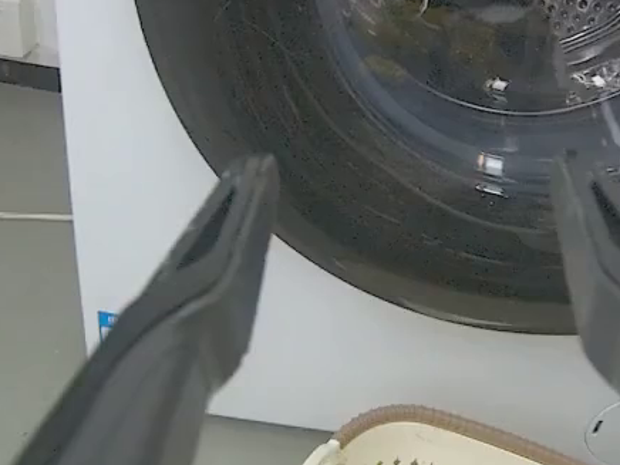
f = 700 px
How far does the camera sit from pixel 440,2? 43.9 centimeters
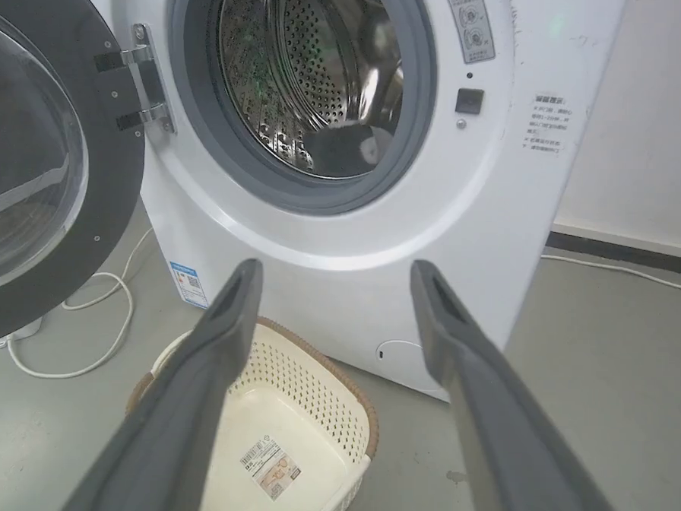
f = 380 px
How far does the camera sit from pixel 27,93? 38.2 centimeters
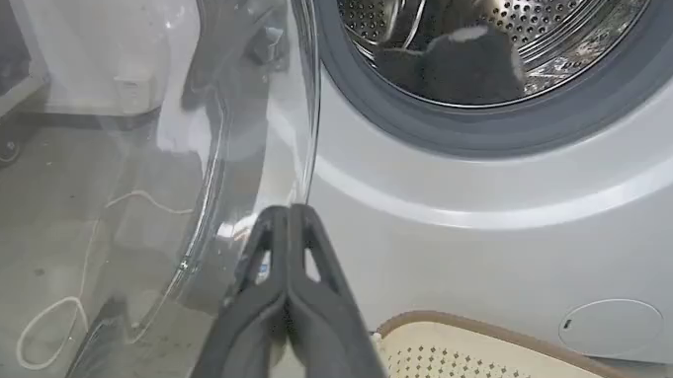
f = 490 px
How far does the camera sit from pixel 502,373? 55.8 centimeters
